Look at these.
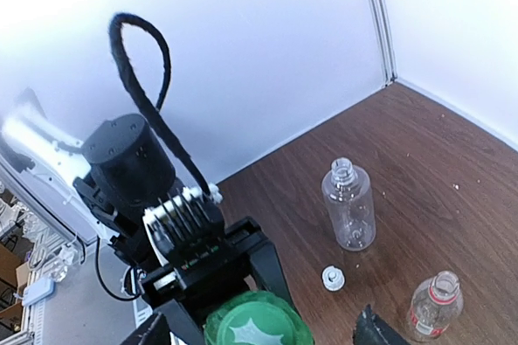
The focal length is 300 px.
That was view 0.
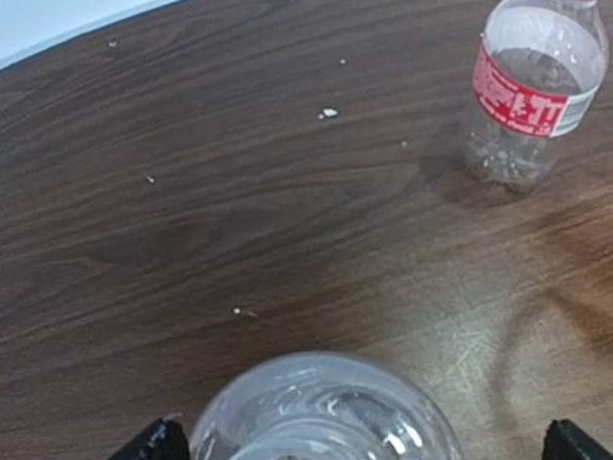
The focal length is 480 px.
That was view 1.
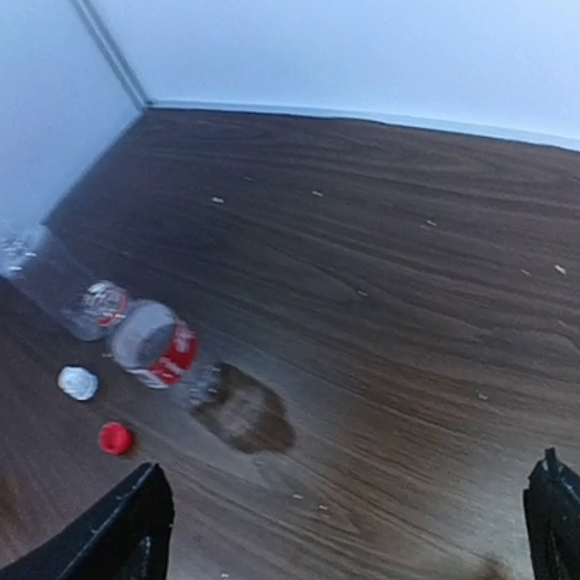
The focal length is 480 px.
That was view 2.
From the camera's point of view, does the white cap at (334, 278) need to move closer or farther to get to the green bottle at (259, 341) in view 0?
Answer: closer
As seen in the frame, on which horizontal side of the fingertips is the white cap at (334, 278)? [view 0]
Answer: right
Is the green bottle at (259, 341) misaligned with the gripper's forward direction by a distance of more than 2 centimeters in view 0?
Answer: Yep
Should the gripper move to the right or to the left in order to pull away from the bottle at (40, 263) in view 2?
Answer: right
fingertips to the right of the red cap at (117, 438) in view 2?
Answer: Yep
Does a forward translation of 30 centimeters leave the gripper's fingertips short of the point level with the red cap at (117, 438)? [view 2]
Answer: Nope
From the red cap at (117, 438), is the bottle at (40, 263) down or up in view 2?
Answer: up
